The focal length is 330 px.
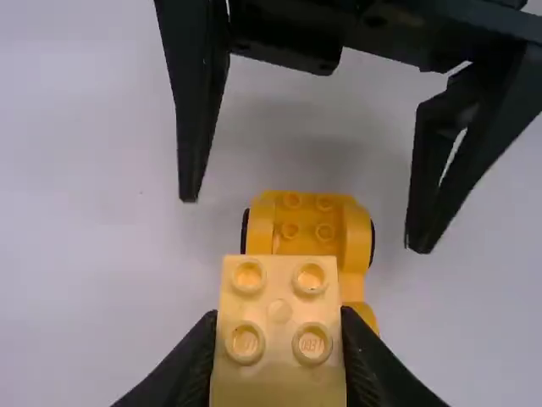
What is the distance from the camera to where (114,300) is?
0.160 m

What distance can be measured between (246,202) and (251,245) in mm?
47

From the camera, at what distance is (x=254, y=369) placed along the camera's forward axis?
0.254 feet

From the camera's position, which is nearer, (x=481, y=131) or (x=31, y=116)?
(x=481, y=131)

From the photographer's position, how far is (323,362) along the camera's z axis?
0.077m

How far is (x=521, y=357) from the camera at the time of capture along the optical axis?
153mm

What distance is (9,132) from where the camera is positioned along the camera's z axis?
0.684 feet

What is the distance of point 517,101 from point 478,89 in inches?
0.68

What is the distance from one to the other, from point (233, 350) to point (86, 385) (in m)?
0.106

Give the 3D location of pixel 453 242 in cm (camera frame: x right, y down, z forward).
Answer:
(9.6, 1.9, 18.0)

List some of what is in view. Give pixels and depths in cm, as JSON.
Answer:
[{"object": "light yellow block", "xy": [279, 373], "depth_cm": 7.7}]

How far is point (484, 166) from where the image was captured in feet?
0.385

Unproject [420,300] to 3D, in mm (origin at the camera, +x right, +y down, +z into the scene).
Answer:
(71, 47, 164)

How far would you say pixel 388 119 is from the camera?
0.730 feet

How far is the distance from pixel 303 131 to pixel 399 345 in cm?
13.6

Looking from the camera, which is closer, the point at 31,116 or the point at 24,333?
the point at 24,333

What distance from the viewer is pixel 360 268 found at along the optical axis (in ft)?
0.478

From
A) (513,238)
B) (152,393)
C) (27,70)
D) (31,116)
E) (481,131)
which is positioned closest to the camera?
(152,393)
